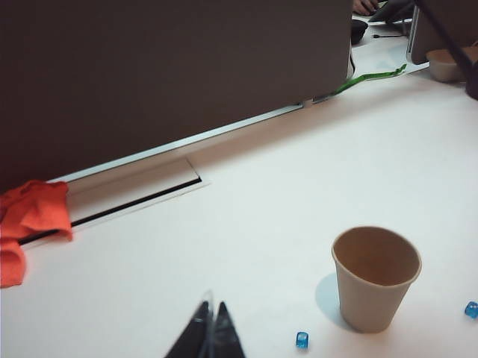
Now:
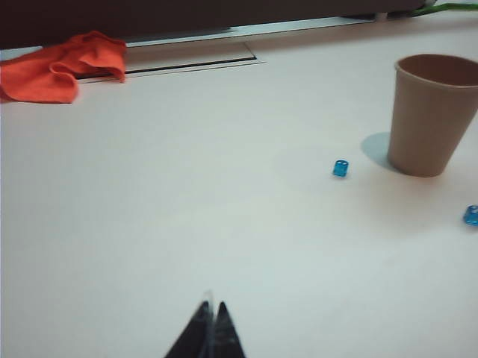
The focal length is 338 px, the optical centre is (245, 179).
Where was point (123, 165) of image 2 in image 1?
out of view
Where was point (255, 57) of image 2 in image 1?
[199, 177]
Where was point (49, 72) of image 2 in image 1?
out of view
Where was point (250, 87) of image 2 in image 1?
[201, 225]
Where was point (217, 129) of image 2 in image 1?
[177, 298]
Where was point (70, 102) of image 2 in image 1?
[20, 283]
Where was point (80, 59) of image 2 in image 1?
[22, 222]
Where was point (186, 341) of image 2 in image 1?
on the gripper
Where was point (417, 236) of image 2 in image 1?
out of view
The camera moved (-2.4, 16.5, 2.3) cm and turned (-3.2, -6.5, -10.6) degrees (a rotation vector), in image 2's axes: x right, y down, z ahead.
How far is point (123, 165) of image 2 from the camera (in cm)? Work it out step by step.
Match in image 1: out of view, so can't triangulate
Estimated depth: about 34.6 cm
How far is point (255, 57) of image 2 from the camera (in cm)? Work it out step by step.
Match in image 1: (199, 177)
Lens distortion: small
Corrected for the turn = (199, 177) rotated by (3.2, 6.5, 10.6) degrees = (240, 153)
Parallax in y = 153 - 57 = 96 px
Pixels from centre = 153 - 179 = -26 px
Depth = (focal length * move down - pixels from centre * move ahead) / parallax = (338 * 16.5 - (-26) * 2.3) / 96 = (5577 - (-59.8)) / 96 = 5636.8 / 96 = 58.7 cm
